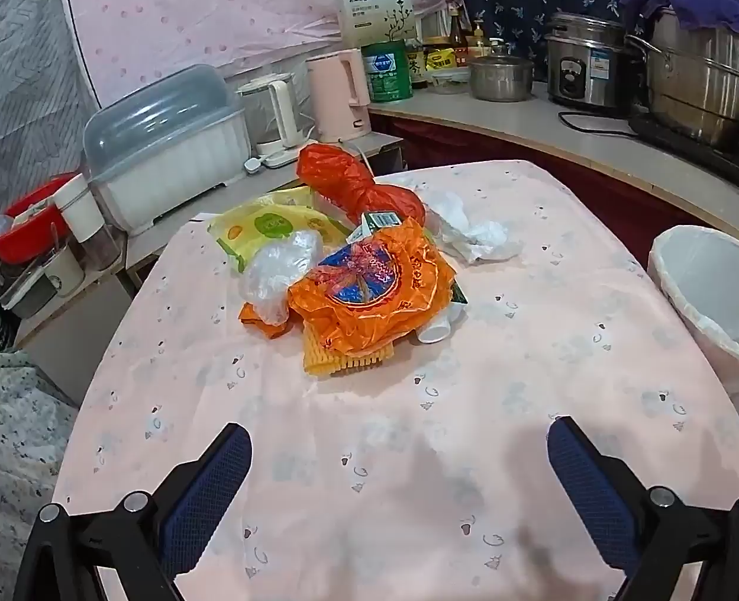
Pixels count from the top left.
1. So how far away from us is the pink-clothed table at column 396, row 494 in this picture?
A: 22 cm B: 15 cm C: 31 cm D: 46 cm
A
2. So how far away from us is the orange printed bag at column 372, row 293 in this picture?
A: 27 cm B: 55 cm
A
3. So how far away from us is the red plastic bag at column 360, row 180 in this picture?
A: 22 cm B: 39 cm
B
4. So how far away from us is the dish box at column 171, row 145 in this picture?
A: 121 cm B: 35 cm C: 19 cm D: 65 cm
D
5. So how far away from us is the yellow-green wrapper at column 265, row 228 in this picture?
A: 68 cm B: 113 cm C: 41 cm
C
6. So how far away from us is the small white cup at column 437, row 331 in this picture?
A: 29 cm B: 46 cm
A
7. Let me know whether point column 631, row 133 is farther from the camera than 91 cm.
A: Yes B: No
B
